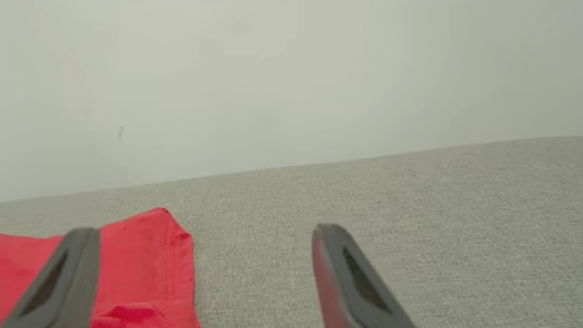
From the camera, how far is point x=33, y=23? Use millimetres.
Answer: 595 mm
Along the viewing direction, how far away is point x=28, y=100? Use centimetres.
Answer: 62.4 cm
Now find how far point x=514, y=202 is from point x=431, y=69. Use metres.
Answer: 0.291 m
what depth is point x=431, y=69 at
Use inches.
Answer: 25.3 in
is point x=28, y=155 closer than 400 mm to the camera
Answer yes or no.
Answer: no
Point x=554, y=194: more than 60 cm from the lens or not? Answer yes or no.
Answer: no
